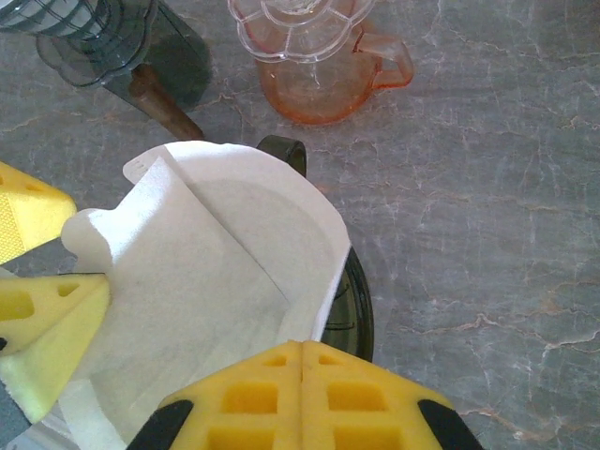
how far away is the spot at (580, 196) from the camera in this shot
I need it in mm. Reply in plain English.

Relative to the camera, the spot at (580, 196) sits at a depth of 263 mm.

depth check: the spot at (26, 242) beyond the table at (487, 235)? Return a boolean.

false

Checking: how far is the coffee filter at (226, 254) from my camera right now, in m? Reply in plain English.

The depth of the coffee filter at (226, 254) is 0.136 m.

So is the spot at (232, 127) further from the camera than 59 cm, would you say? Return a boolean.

false

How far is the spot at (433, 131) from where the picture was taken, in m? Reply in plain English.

Relative to the camera, the spot at (433, 131) sits at a depth of 0.293 m.

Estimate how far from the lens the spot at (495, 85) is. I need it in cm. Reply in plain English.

The range from the camera to the spot at (495, 85) is 28.5 cm.

